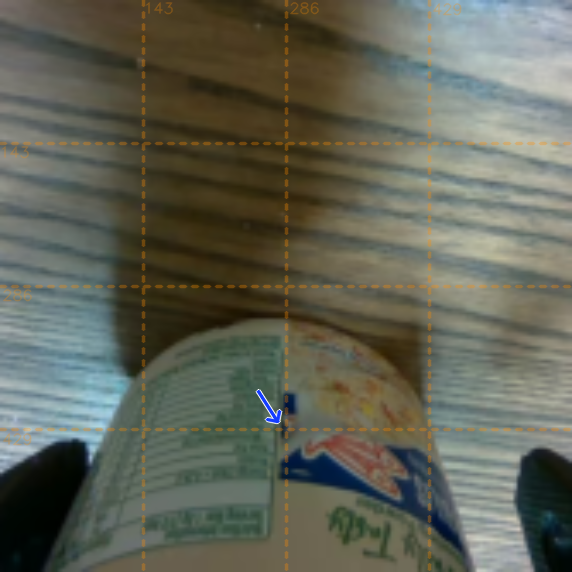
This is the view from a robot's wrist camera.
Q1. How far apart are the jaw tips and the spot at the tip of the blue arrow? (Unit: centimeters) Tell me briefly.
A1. I estimate 2.7 cm.

